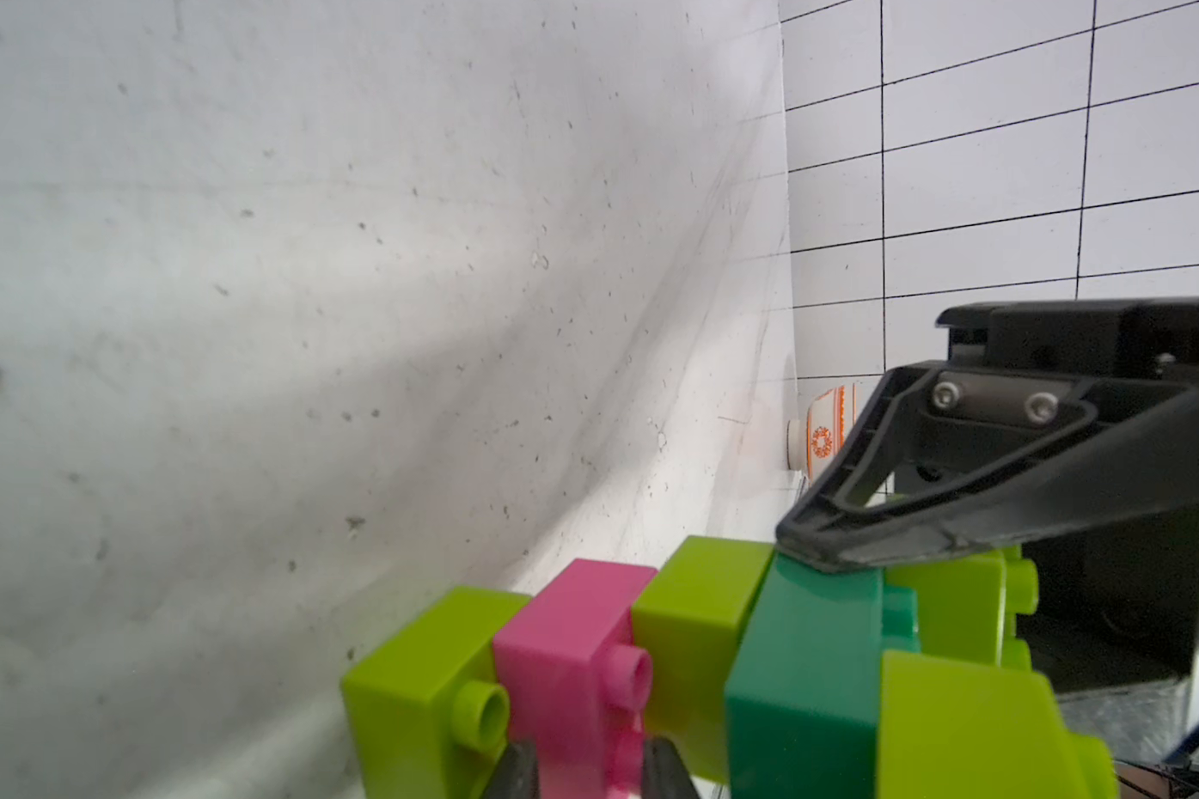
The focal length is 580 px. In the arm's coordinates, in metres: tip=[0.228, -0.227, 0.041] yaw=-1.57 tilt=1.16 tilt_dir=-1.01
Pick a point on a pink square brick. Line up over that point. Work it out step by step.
Pink square brick: at (568, 669)
Where the gripper would land: (554, 762)
Error right in the picture: about -0.005 m, ignoring height (the point only appears right of the landing spot because of the viewpoint)
Error up in the picture: about 0.017 m
Picture right, in the arm's axes = (cos(yaw), sin(yaw)) = (cos(-1.57), sin(-1.57)) = (0.001, -1.000)
Picture up, in the arm's axes = (-sin(yaw), cos(yaw)) = (1.000, 0.001)
Move = error right * picture right + error up * picture up = -0.005 * (0.001, -1.000) + 0.017 * (1.000, 0.001) = (0.017, 0.005) m
New position = tip + move = (0.228, -0.227) + (0.017, 0.005) = (0.245, -0.222) m
Distance to move = sqrt(0.017^2 + 0.005^2) = 0.018 m
Lined up before moving (within 0.02 m)? 0.018 < 0.02, so yes
